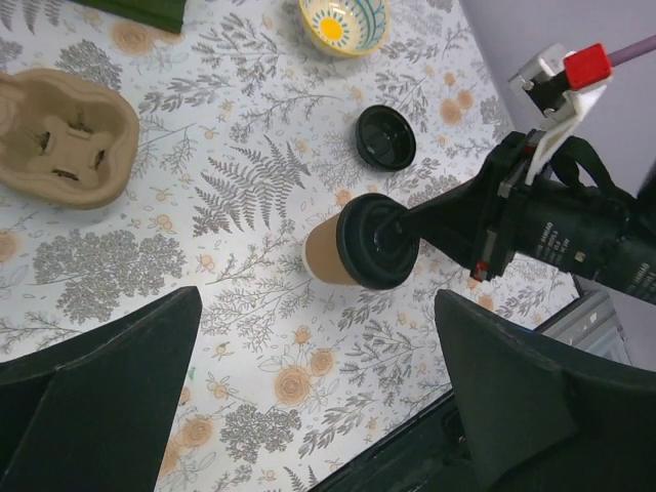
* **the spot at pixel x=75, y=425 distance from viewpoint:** 0.075 metres
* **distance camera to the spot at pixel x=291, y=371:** 0.440 metres
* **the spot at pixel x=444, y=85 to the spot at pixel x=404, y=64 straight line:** 0.073 metres
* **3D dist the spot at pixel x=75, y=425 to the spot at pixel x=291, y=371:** 0.378 metres
